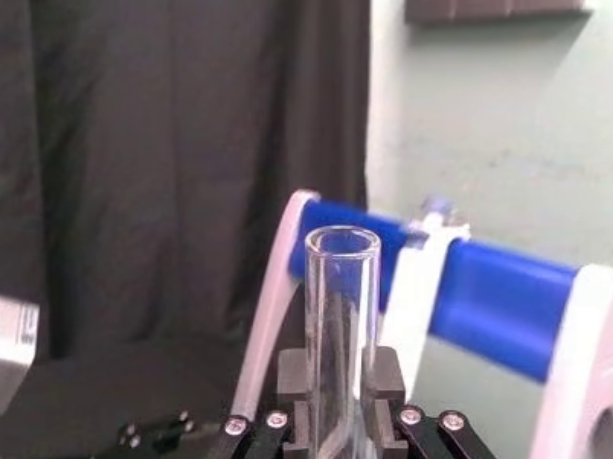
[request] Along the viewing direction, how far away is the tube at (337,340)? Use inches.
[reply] Roughly 5.5 inches.
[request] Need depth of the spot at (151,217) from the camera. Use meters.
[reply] Maybe 0.835 meters.
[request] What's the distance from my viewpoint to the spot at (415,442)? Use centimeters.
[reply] Approximately 13.5 centimeters.
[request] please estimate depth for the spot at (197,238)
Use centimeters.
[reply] About 87.6 centimeters.
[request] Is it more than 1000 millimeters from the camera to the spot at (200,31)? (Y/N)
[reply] N
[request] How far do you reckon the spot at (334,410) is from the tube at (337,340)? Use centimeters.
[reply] Close to 1.7 centimeters.
